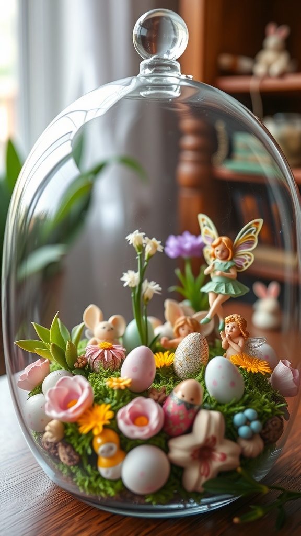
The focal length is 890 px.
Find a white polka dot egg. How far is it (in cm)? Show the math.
Pixel: (223, 380)
Edge pixels: (212, 357), (236, 401)
Apparent size = √((236 - 212)² + (401 - 357)²) = 50 px
Actual size ≈ 3.4 cm
Depth = focal length × actual size / apparent size = 890 × 3.4 / 50 = 60.5 cm
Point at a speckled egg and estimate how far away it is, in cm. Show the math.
Pixel: (190, 356)
Edge pixels: (180, 378), (200, 334)
Apparent size = √((200 - 180)² + (378 - 334)²) = 48 px
Actual size ≈ 3.7 cm
Depth = focal length × actual size / apparent size = 890 × 3.7 / 48 = 68.6 cm
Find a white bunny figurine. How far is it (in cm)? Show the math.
Pixel: (273, 52)
Edge pixels: (268, 75), (282, 24)
Apparent size = √((282 - 268)² + (75 - 24)²) = 53 px
Actual size ≈ 8.6 cm
Depth = focal length × actual size / apparent size = 890 × 8.6 / 53 = 144.4 cm
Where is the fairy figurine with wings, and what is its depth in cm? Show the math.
Pixel: (226, 263)
Edge pixels: (219, 330), (250, 221)
Apparent size = √((250 - 219)² + (330 - 221)²) = 113 px
Actual size ≈ 9.3 cm
Depth = focal length × actual size / apparent size = 890 × 9.3 / 113 = 73.2 cm
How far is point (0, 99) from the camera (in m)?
1.794
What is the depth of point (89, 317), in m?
0.761
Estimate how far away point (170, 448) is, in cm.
59.8
